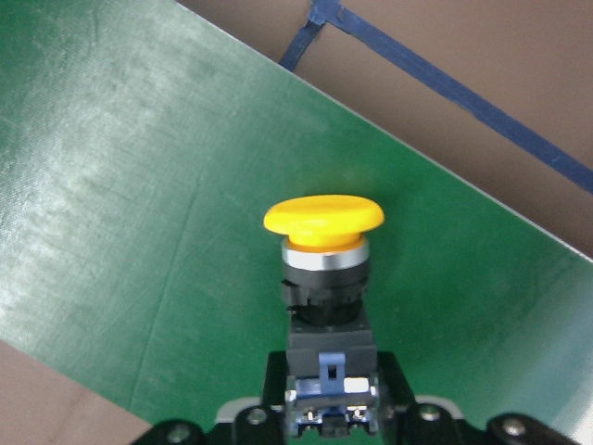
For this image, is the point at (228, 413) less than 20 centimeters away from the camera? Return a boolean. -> true
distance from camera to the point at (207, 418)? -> Around 18 centimeters.
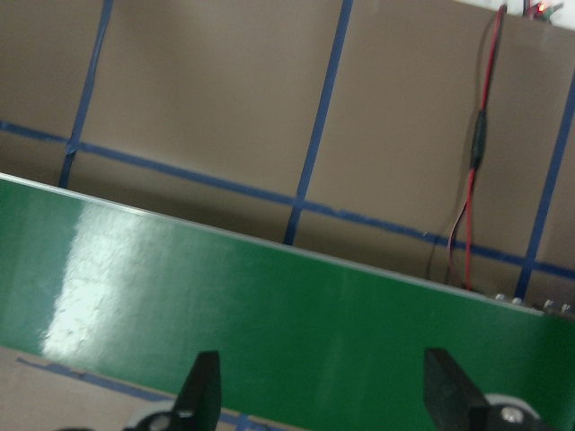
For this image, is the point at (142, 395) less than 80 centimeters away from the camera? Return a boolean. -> true
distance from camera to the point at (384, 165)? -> Around 42 centimeters.
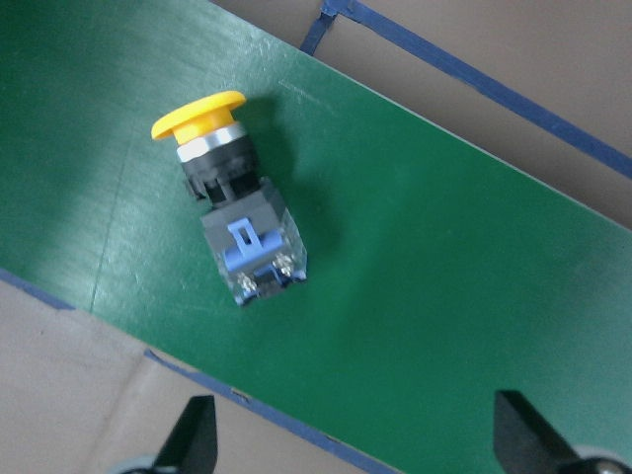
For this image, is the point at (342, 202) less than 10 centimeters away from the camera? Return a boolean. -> false
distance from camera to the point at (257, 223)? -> Around 18 centimeters.
